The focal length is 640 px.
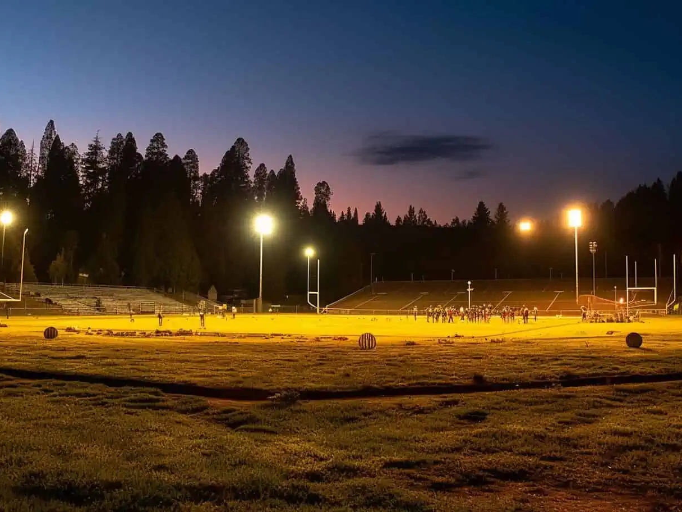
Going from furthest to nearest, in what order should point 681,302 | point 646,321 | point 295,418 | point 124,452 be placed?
point 681,302 → point 646,321 → point 295,418 → point 124,452

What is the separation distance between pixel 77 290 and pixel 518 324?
50139 mm

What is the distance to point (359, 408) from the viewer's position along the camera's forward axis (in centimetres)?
1174

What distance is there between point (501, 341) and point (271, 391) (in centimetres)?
1473

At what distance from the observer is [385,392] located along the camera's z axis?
13.8 m

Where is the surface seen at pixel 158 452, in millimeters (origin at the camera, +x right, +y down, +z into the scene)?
(-2457, 2639, 8661)

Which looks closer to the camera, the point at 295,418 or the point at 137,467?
the point at 137,467

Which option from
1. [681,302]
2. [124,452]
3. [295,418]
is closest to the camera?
[124,452]

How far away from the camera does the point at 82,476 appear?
7393 millimetres

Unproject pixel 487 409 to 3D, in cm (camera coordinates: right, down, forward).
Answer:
(267, 280, 1177)

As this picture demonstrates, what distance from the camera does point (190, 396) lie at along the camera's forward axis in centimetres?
1331

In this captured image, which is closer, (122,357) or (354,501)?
(354,501)

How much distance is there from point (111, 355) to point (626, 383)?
47.8 feet

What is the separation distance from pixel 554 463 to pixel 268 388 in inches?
280

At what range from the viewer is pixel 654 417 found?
1123 cm

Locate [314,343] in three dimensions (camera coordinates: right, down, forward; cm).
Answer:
(-103, 346, 2554)

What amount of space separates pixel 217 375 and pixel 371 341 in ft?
24.6

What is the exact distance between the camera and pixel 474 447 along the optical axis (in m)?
9.07

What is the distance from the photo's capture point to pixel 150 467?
25.8ft

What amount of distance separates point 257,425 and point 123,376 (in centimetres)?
627

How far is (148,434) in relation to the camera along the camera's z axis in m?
9.79

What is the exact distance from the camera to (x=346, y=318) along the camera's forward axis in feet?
199

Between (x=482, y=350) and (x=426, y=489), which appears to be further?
(x=482, y=350)
